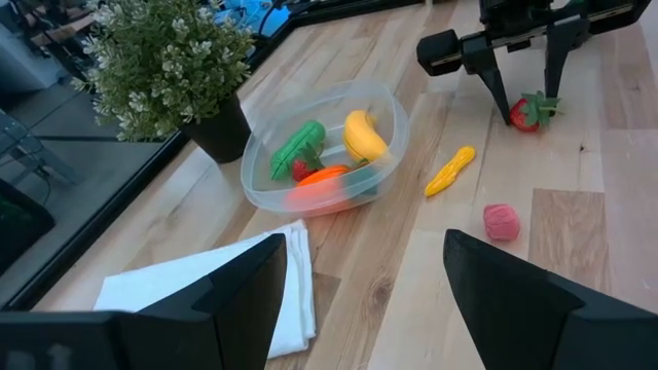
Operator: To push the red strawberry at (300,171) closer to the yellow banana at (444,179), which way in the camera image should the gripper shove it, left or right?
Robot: right
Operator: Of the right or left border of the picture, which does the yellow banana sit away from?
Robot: left
